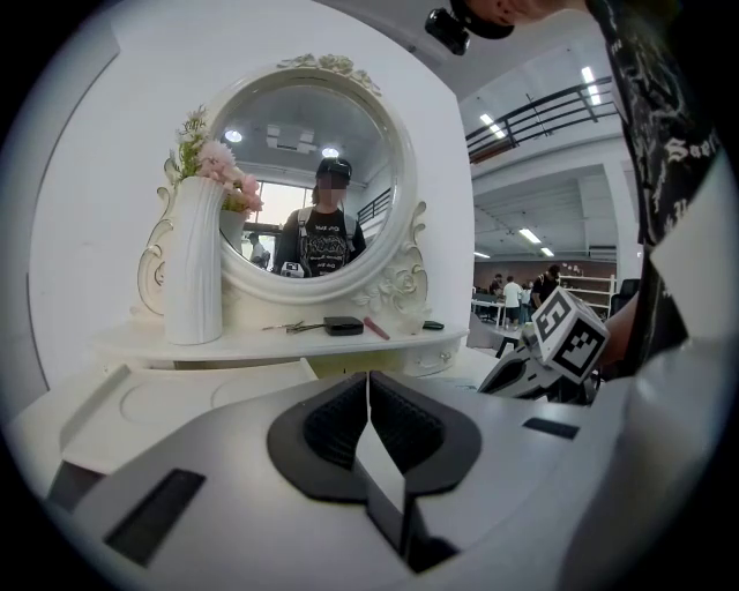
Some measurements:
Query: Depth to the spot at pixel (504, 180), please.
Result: 188.8 cm
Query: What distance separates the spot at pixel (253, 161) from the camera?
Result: 28.3 cm
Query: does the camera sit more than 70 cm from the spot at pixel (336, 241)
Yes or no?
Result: No
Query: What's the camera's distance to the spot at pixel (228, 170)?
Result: 18.6 cm
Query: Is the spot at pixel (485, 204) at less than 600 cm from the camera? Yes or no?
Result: Yes
